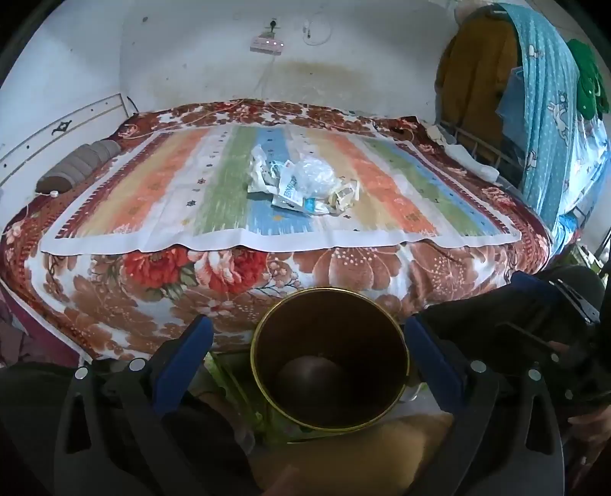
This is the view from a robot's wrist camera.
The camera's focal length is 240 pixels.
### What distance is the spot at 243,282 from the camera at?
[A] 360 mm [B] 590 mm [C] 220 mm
[A] 360 mm

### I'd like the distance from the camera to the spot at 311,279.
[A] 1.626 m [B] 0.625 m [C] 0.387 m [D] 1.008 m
[C] 0.387 m

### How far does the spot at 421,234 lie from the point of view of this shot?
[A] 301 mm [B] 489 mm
[B] 489 mm

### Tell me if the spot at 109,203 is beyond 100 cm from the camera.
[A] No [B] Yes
[A] No

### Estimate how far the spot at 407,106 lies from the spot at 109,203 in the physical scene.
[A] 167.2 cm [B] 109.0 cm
[A] 167.2 cm

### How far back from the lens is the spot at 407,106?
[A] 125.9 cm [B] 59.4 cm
[A] 125.9 cm

